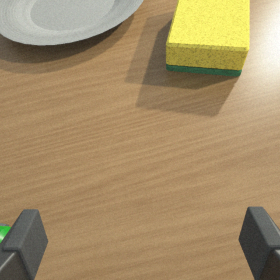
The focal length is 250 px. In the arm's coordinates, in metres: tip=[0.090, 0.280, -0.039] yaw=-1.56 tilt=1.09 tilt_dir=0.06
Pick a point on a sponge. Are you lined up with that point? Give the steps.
Sponge: at (209, 37)
Where the gripper would land if lowered vertically: (149, 243)
Gap right in the image ≈ 0.054 m
Gap up in the image ≈ 0.146 m
Image right, in the arm's axes = (cos(yaw), sin(yaw)) = (cos(-1.56), sin(-1.56)) = (0.011, -1.000)
Image up, in the arm's axes = (-sin(yaw), cos(yaw)) = (1.000, 0.011)
Move = gap right × image right + gap up × image up = 0.054 × (0.011, -1.000) + 0.146 × (1.000, 0.011) = (0.147, -0.052) m
Target = tip + move = (0.090, 0.280) + (0.147, -0.052) = (0.237, 0.228) m
Length of the move = √(0.147² + (-0.052)²) = 0.156 m
Lined up (within 0.02 m)? 0.156 ≥ 0.02, so no
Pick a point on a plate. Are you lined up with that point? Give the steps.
Plate: at (58, 18)
Where the gripper would land if lowered vertically: (149, 243)
Gap right in the image ≈ -0.094 m
Gap up in the image ≈ 0.235 m
Image right, in the arm's axes = (cos(yaw), sin(yaw)) = (cos(-1.56), sin(-1.56)) = (0.011, -1.000)
Image up, in the arm's axes = (-sin(yaw), cos(yaw)) = (1.000, 0.011)
Move = gap right × image right + gap up × image up = -0.094 × (0.011, -1.000) + 0.235 × (1.000, 0.011) = (0.234, 0.097) m
Target = tip + move = (0.090, 0.280) + (0.234, 0.097) = (0.324, 0.377) m
Length of the move = √(0.234² + 0.097²) = 0.253 m
Lined up (within 0.02 m)? 0.253 ≥ 0.02, so no
